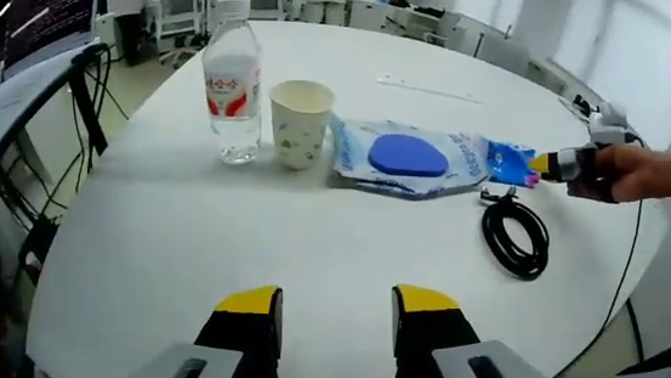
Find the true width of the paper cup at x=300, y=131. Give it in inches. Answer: 2 in, roughly.
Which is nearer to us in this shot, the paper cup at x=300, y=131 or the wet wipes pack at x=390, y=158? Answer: The paper cup, I think.
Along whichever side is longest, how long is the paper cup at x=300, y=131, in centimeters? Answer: close to 10 cm
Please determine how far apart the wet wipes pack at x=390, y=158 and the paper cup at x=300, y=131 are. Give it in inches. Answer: Around 5 in, point to point.
